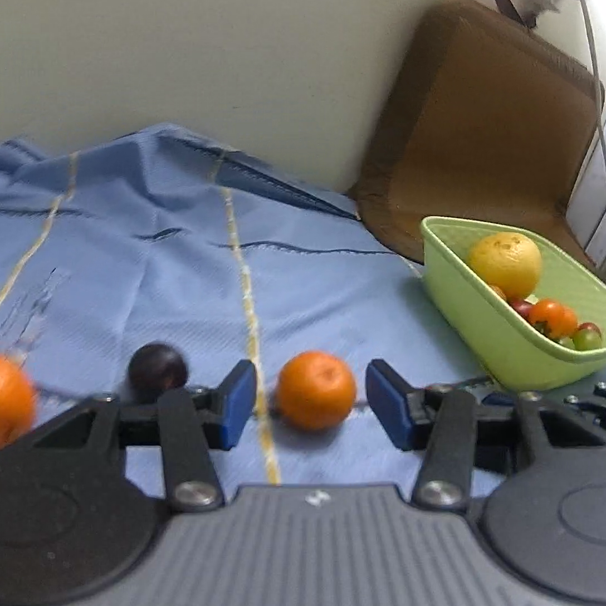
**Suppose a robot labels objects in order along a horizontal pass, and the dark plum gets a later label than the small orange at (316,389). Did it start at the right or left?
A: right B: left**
A

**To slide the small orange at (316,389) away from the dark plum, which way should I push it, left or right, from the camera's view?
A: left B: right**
B

